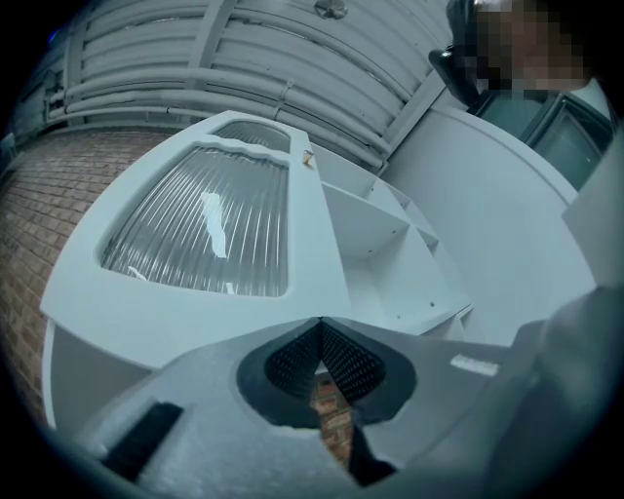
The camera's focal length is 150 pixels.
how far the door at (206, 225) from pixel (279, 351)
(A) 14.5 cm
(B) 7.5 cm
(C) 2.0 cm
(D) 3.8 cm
(A) 14.5 cm
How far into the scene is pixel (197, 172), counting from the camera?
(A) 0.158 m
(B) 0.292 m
(A) 0.158 m
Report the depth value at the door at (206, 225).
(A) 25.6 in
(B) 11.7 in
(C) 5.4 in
(C) 5.4 in
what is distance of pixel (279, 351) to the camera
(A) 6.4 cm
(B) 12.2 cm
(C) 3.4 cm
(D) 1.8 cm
(A) 6.4 cm
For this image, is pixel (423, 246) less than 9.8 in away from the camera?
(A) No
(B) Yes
(A) No
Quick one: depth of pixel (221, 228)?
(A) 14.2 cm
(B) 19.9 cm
(A) 14.2 cm
